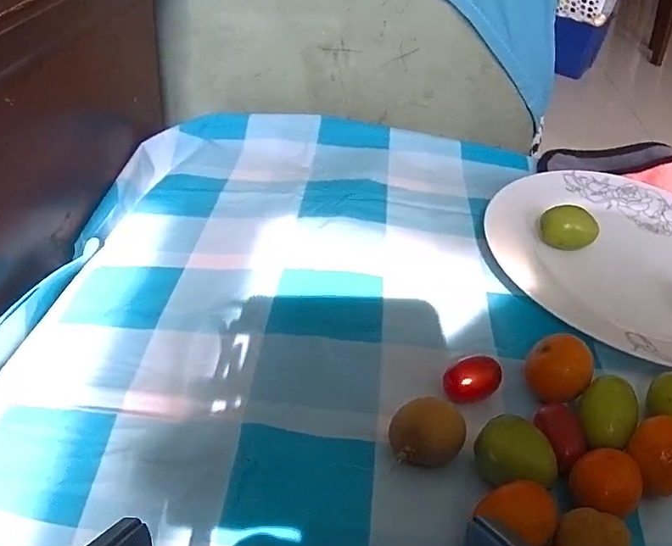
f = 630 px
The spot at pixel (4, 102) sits 10.6 in from the camera.
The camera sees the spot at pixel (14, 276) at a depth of 11.9 in.
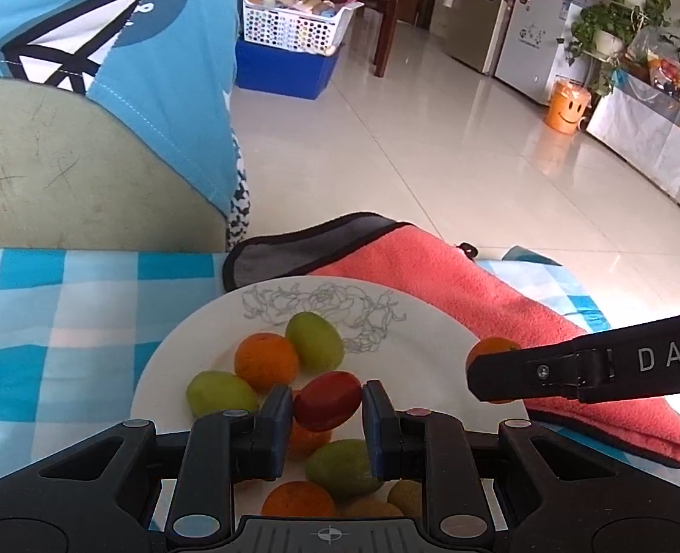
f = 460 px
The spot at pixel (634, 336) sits 3.9 in from the camera.
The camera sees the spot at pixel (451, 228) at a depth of 42.1 in.
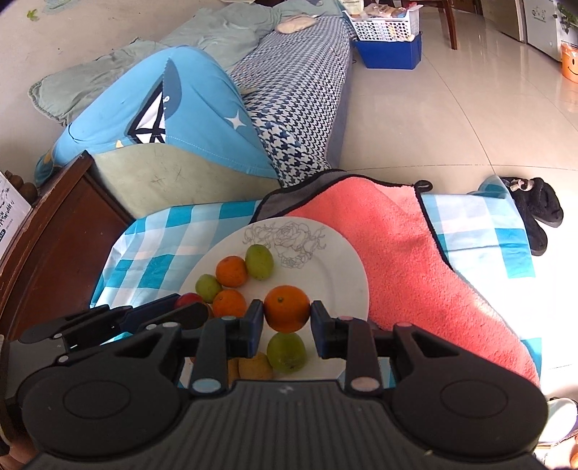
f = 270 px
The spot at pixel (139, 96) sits 10.4 in from the camera.
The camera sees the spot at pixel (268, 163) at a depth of 14.3 in.
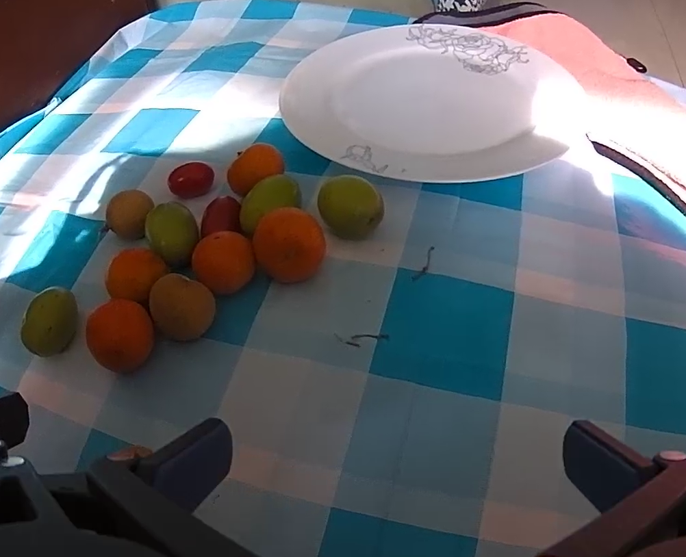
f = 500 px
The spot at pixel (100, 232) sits 10.1 in from the camera.
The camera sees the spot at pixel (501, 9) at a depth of 15.4 in.
